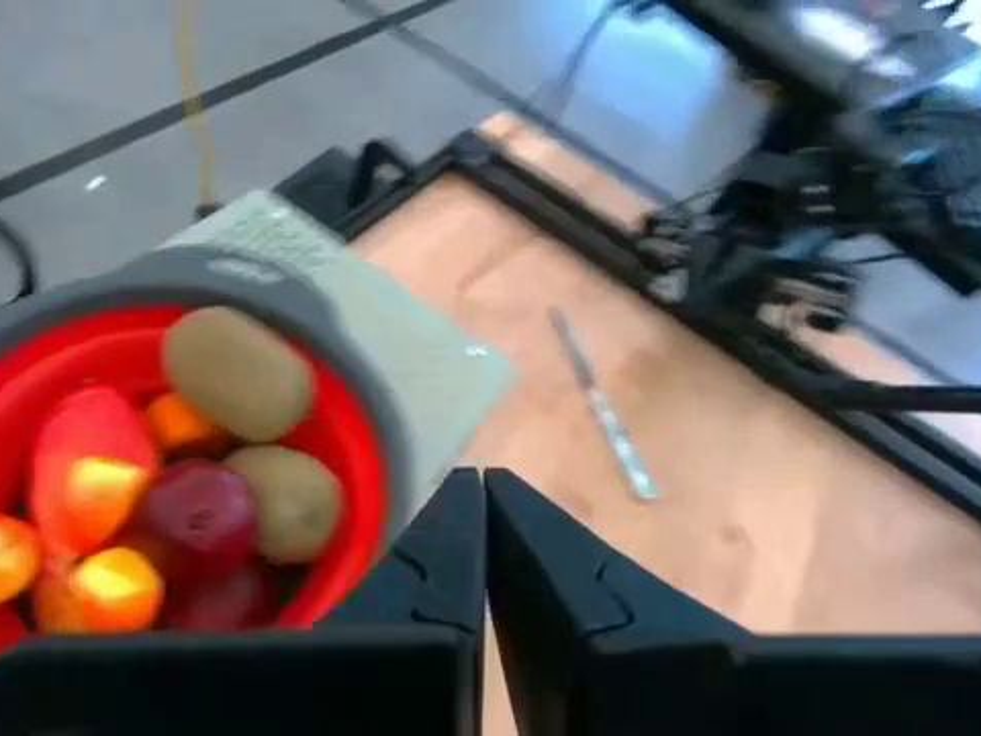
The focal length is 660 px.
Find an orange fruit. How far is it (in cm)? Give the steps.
Pixel: (117, 585)
Edge pixels: (72, 590), (162, 590)
Apparent size = 162 - 72 = 90 px
Physical size: about 3.0 cm
Depth = focal length * physical size / apparent size = 660 * 3.0 / 90 = 22.0 cm
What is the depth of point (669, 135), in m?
2.905
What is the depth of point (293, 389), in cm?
29.6
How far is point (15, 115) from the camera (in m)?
1.900
